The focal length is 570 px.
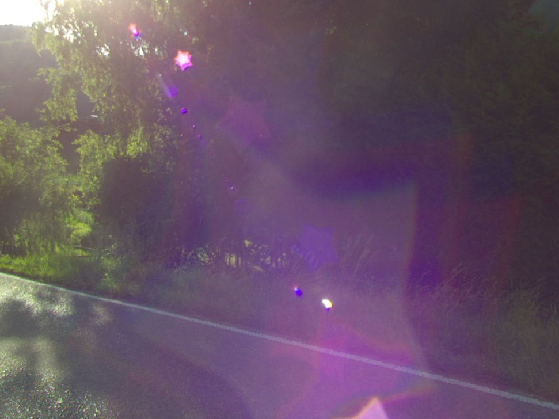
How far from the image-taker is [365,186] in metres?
10.4

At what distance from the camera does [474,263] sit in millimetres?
9106

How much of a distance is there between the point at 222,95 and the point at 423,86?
10.8ft

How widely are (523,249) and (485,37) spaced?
3.17m

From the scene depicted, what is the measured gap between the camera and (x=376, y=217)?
32.5 ft

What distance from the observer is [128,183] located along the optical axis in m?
12.6

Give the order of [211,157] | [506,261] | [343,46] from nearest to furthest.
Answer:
[506,261], [343,46], [211,157]

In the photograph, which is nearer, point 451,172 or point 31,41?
point 451,172

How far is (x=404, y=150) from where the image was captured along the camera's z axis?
8646 millimetres

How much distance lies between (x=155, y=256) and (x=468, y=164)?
24.9ft

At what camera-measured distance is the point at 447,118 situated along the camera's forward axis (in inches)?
353

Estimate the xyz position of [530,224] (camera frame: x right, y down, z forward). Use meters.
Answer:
(3.49, 0.18, 8.61)

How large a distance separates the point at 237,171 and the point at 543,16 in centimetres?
542

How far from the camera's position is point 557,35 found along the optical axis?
8.68 meters

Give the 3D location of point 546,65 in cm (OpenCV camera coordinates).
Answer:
(382, -204, 866)

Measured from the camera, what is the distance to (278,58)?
9.15 m

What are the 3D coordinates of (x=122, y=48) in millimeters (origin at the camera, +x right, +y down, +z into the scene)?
(-3945, -3927, 13806)

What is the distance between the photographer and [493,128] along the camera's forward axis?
339 inches

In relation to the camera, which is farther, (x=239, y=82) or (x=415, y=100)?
(x=239, y=82)

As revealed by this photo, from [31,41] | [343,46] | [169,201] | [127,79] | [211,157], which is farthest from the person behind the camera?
[31,41]

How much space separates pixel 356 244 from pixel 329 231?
2.32 feet

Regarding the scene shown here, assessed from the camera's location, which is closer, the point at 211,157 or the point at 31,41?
the point at 211,157

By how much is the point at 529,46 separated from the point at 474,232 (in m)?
2.82
